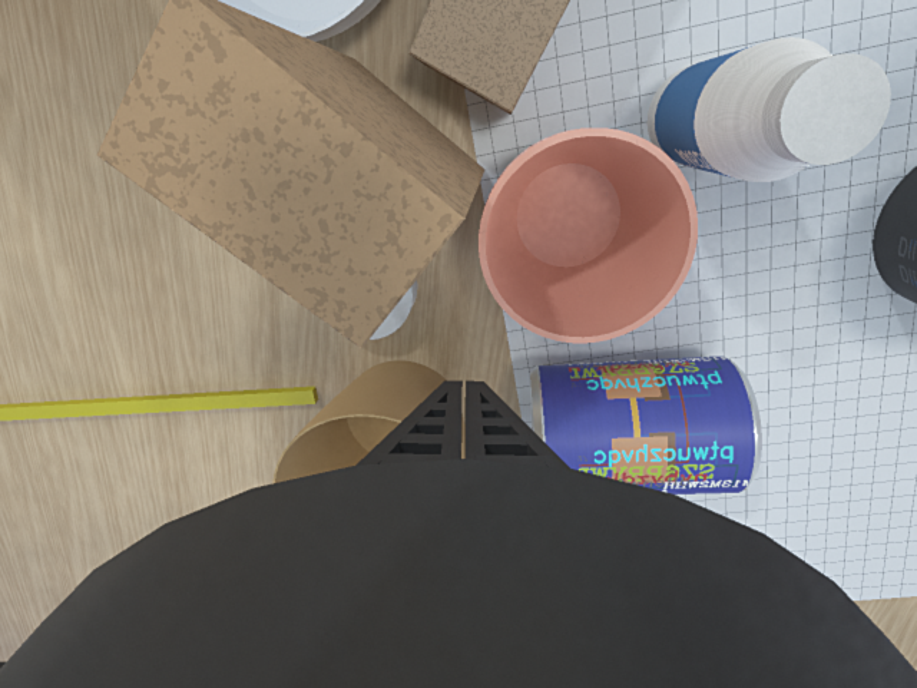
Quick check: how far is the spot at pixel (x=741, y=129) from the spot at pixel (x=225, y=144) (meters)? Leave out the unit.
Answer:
0.163
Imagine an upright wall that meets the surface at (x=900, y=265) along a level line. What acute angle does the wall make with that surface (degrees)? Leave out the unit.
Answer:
1
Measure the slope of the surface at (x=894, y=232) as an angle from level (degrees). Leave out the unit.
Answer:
88
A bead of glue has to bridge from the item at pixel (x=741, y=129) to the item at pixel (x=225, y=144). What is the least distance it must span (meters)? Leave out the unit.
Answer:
0.085
